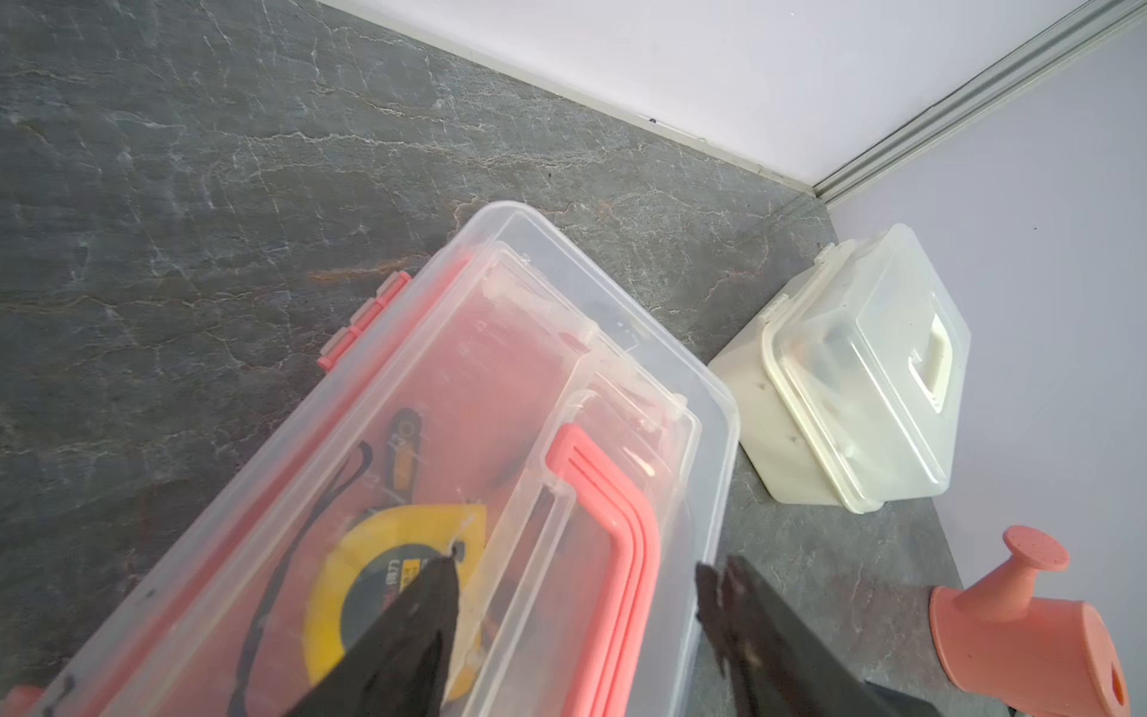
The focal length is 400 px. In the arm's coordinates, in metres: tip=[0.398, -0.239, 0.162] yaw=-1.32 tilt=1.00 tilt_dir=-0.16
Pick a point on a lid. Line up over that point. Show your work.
Lid: pixel (866, 347)
Going straight down, the gripper lands at: (428, 558)
Gap right in the picture ≈ 0.236 m
Gap up in the picture ≈ 0.119 m
Picture right, in the arm's axes = (cos(yaw), sin(yaw)) = (cos(-1.32), sin(-1.32)) = (0.248, -0.969)
Picture up, in the arm's axes = (-sin(yaw), cos(yaw)) = (0.969, 0.248)
Move = gap right × picture right + gap up × picture up = 0.236 × (0.248, -0.969) + 0.119 × (0.969, 0.248) = (0.174, -0.199) m
Target = tip + move = (0.398, -0.239) + (0.174, -0.199) = (0.572, -0.438) m
Distance to move = √(0.174² + (-0.199)²) = 0.264 m
Lined up before the move (within 0.02 m)? 0.264 ≥ 0.02, so no
